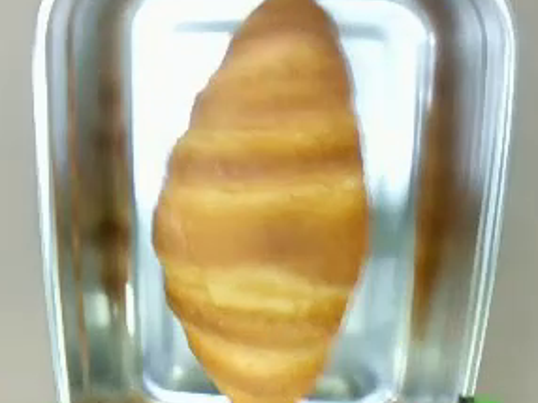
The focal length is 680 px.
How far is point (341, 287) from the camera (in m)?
0.202
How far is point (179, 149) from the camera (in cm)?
20.2
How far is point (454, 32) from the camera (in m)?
0.193
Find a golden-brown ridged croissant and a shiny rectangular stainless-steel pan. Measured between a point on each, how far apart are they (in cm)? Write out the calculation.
Golden-brown ridged croissant: at (268, 226), depth: about 19.1 cm
Shiny rectangular stainless-steel pan: at (484, 68), depth: about 17.6 cm
Difference across the image: about 7.4 cm
Depth difference = 19.1 - 17.6 = 1.5 cm
Straight-line distance = sqrt(difference across the image^2 + depth difference^2) = sqrt(7.4^2 + 1.5^2) = 7.6 cm
